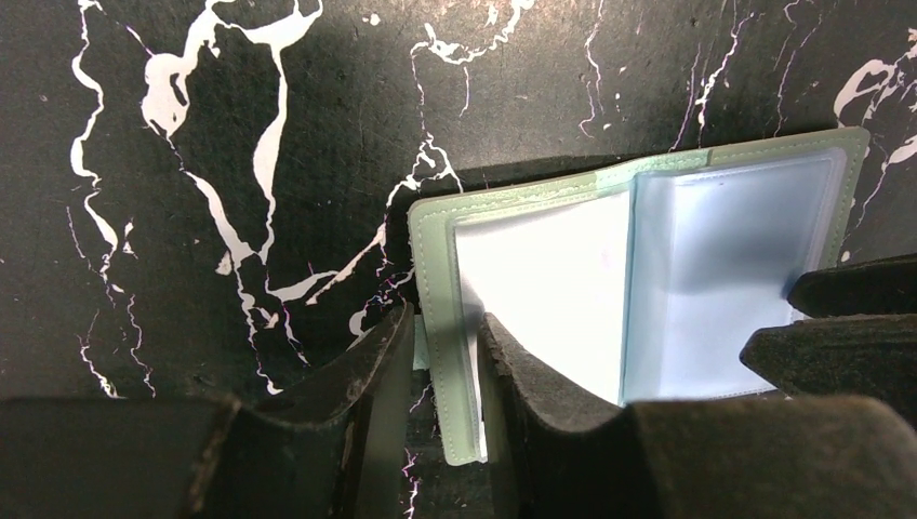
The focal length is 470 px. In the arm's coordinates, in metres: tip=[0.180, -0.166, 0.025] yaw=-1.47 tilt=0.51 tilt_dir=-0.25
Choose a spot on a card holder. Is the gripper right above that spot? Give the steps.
Card holder: pixel (523, 248)
Where the gripper would land: (441, 315)
Offset right in the image ≈ 0.026 m
Offset up in the image ≈ 0.021 m
Image right, in the arm's axes = (cos(yaw), sin(yaw)) = (cos(-1.47), sin(-1.47)) = (0.101, -0.995)
Image up, in the arm's axes = (-sin(yaw), cos(yaw)) = (0.995, 0.101)
Move = offset right · image right + offset up · image up = 0.026 · (0.101, -0.995) + 0.021 · (0.995, 0.101) = (0.024, -0.024) m
Target = tip + move = (0.180, -0.166) + (0.024, -0.024) = (0.204, -0.190) m
Distance to move = √(0.024² + (-0.024)²) = 0.034 m
Lined up (within 0.02 m)? 0.034 ≥ 0.02, so no
